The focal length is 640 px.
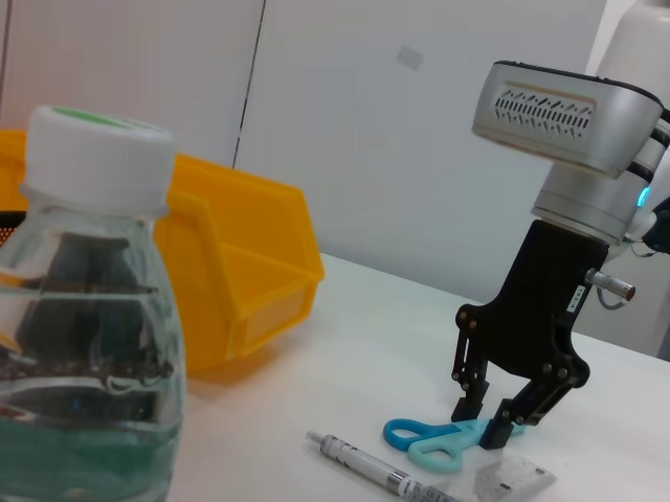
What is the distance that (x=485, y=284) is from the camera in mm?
830

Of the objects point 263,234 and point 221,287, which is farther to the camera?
point 263,234

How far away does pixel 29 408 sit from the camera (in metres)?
0.140

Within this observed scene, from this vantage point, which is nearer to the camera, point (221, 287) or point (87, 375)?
point (87, 375)

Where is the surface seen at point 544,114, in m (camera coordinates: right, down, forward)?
(0.120, -0.078, 0.356)

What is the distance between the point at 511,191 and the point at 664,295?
1421mm

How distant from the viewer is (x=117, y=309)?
0.150m

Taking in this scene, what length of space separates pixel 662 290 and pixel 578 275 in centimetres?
181.0

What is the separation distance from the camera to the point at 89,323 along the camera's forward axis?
0.482 feet

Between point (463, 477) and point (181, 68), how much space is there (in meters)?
0.523

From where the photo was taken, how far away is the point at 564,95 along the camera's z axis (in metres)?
0.350

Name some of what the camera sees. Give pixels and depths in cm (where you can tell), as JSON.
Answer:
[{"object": "scissors", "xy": [424, 440], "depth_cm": 39.7}, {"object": "trash can", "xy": [241, 272], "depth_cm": 50.6}, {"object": "pen", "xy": [367, 465], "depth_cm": 35.4}, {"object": "water bottle", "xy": [94, 314]}]

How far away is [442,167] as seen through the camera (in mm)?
806

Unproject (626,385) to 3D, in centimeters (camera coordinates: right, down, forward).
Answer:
(27.7, 12.2, 59.8)

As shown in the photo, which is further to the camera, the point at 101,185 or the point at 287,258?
the point at 287,258

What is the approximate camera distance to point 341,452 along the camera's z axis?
14.20 inches

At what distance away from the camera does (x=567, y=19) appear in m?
0.736

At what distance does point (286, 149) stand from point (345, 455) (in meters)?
0.548
